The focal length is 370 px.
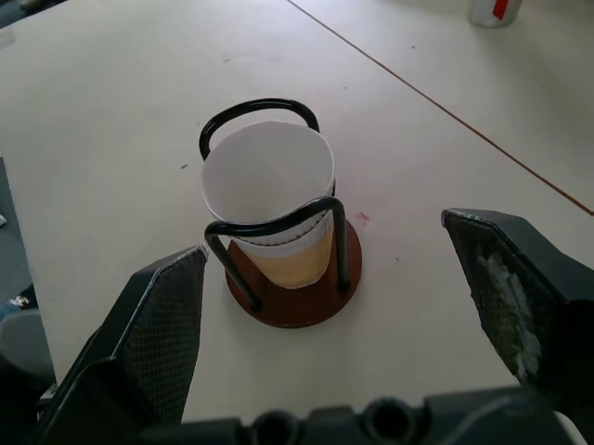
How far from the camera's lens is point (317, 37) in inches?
17.01

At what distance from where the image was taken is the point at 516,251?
6.9 cm

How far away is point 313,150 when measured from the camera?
0.638 feet

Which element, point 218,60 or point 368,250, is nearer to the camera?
point 368,250

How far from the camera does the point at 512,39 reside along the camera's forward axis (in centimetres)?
40.3

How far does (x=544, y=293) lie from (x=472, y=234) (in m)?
0.026

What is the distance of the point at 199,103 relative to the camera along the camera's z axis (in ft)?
1.248

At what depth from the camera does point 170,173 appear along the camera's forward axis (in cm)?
33.0

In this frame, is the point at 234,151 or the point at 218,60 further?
the point at 218,60

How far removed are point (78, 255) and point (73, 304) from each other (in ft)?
0.136

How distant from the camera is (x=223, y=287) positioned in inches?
10.36

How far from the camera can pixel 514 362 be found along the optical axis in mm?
73

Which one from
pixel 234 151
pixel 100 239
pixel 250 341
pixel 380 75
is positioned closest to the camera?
pixel 234 151

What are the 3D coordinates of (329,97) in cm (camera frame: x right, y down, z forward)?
(3.8, -12.8, 37.5)

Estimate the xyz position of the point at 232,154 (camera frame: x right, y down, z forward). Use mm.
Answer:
(-33, -37, 200)

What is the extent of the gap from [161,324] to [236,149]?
141 mm

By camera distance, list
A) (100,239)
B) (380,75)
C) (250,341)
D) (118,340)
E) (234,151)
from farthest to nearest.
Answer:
(380,75) > (100,239) > (250,341) > (234,151) > (118,340)

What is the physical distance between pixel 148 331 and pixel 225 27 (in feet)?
1.550

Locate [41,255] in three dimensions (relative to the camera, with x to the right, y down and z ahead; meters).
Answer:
(-0.205, 0.027, 0.295)

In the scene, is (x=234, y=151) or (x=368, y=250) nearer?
(x=234, y=151)

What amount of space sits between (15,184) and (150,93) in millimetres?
159

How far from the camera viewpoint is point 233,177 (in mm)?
203

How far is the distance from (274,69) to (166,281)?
1.229 ft
